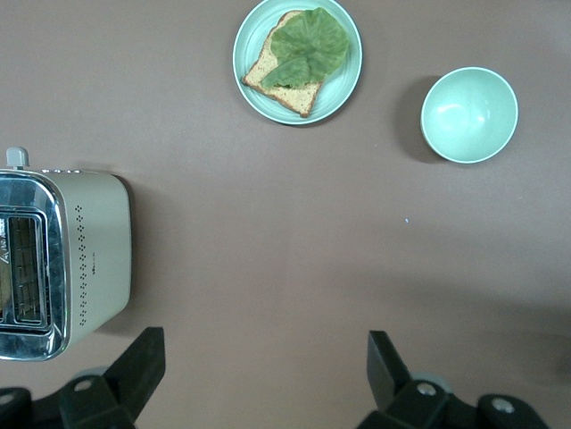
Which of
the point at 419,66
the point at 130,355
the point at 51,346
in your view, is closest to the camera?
the point at 130,355

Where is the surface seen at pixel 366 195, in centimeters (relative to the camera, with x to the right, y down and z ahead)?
(12.8, -3.8, 56.7)

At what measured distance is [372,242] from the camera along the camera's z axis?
1.885 feet

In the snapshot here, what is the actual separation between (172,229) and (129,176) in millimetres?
116

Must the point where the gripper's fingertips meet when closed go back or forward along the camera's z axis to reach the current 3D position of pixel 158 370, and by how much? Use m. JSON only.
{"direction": "back", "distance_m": 0.019}

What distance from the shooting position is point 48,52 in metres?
0.577

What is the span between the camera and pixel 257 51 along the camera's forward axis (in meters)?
0.541

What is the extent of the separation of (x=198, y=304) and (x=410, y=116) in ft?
1.561

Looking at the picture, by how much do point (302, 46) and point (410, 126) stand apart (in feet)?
0.686

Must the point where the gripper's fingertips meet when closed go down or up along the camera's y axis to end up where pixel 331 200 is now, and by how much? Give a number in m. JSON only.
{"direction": "up", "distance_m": 0.091}

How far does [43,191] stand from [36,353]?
0.219 m

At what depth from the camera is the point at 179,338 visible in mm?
618

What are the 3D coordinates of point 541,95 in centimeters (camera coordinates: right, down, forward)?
(39.3, -19.1, 53.3)

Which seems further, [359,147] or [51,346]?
[359,147]

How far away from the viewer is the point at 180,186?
587mm

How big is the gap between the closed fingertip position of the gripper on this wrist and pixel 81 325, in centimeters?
42.3

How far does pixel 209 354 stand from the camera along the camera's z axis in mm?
617

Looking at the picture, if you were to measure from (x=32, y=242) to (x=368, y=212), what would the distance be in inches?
19.13

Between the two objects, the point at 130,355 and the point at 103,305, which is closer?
the point at 130,355

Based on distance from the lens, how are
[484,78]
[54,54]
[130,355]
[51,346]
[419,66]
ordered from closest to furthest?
[130,355] < [51,346] < [484,78] < [419,66] < [54,54]

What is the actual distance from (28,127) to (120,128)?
0.549 feet

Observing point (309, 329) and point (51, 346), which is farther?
point (309, 329)

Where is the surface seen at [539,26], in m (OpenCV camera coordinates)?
(0.382, -0.292, 0.523)

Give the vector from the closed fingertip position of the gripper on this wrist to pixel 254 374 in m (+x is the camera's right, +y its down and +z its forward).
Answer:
(-0.050, 0.215, 0.451)

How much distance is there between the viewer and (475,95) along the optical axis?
51.6cm

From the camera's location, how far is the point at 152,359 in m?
0.138

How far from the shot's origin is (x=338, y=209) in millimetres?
573
